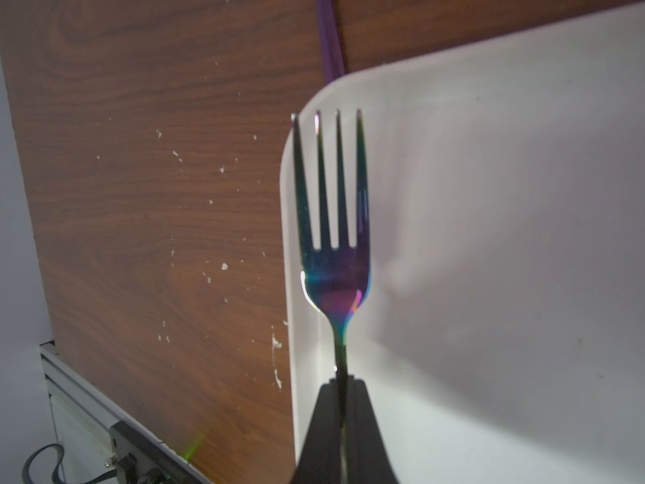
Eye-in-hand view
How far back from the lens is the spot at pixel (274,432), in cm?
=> 16.8 centimetres
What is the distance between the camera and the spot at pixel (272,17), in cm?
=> 12.2 centimetres
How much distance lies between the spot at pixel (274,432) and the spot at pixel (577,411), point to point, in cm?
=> 15.2 centimetres
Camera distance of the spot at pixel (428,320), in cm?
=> 10.5 centimetres
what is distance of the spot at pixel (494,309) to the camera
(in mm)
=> 92 millimetres
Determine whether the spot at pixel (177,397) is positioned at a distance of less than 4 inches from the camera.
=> Nope
